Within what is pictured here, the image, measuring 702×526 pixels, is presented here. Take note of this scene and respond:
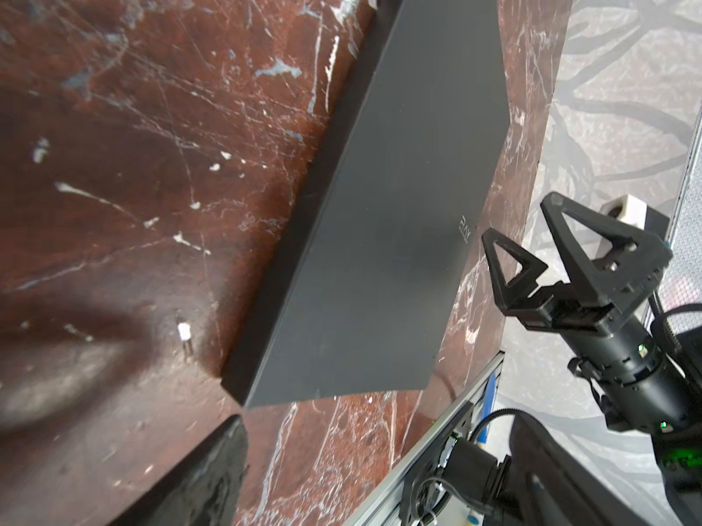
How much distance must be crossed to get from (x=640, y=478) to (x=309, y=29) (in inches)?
30.61

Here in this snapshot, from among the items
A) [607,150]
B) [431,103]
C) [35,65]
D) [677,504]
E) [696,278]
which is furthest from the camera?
[607,150]

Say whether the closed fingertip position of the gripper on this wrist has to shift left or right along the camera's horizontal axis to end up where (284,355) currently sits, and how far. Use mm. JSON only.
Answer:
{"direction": "left", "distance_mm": 37}

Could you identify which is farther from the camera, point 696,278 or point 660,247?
point 696,278

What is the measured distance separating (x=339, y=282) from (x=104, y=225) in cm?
9.2

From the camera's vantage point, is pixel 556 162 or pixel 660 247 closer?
pixel 660 247

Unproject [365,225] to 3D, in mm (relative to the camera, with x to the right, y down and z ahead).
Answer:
(9, -19, 159)

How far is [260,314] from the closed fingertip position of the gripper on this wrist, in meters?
0.066

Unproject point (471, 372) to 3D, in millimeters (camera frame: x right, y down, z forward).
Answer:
(188, 158, 441)

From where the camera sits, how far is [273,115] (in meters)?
0.121

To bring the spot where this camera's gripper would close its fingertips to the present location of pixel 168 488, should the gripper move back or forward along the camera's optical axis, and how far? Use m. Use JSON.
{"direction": "back", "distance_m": 0.025}

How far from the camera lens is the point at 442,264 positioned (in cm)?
26.2

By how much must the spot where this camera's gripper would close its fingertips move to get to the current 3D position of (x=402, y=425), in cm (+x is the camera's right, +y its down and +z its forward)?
(4.3, 9.7, 19.0)

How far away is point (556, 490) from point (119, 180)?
0.139 meters

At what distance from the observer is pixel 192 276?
0.112 meters

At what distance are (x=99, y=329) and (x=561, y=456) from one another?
13.2 cm

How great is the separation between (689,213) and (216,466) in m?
0.677

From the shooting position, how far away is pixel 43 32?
0.076 m

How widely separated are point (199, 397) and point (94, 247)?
0.213 ft

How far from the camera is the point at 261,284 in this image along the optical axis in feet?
0.442

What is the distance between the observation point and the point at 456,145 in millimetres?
229

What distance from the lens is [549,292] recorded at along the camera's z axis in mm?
263

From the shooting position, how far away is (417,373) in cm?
27.0

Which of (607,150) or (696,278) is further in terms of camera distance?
(607,150)

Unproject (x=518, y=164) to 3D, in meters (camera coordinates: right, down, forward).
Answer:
(0.250, -0.137, 0.416)

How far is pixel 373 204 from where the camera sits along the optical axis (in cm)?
16.1

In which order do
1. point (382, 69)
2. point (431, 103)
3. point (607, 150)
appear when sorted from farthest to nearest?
point (607, 150), point (431, 103), point (382, 69)
